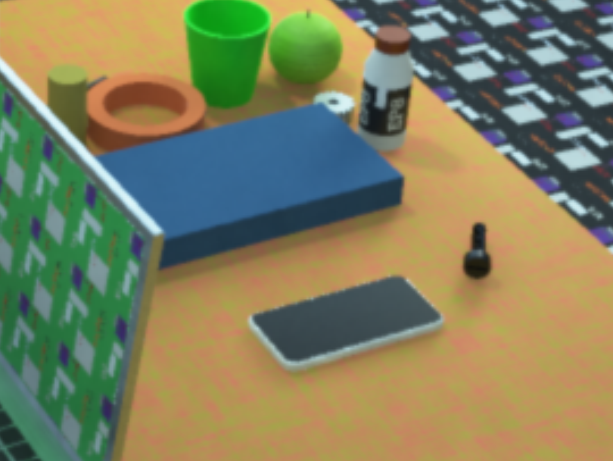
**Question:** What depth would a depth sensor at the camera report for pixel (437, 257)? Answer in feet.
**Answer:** 5.1 ft.

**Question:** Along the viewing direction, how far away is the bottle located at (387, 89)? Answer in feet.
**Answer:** 5.4 ft.

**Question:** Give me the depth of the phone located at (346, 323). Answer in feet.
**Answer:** 4.8 ft.

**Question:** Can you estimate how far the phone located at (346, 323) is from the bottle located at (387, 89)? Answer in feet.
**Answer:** 0.9 ft.

